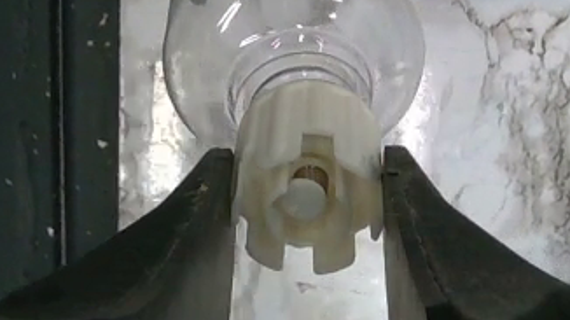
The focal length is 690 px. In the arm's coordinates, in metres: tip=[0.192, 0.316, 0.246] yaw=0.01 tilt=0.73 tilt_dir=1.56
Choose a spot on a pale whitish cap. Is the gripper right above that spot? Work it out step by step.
Pale whitish cap: pixel (310, 139)
Spot straight below the gripper: (312, 162)
Gap right in the picture ≈ 0.000 m
Gap up in the picture ≈ 0.009 m
Picture right, in the arm's axes = (cos(yaw), sin(yaw)) = (cos(0.01), sin(0.01)) = (1.000, 0.010)
Picture up, in the arm's axes = (-sin(yaw), cos(yaw)) = (-0.010, 1.000)
Move = gap right × picture right + gap up × picture up = 0.000 × (1.000, 0.010) + 0.009 × (-0.010, 1.000) = (0.000, 0.009) m
New position = tip + move = (0.192, 0.316) + (0.000, 0.009) = (0.192, 0.325) m
Length of the move = √(0.000² + 0.009²) = 0.009 m
Lined up (within 0.02 m)? 0.009 < 0.02, so yes
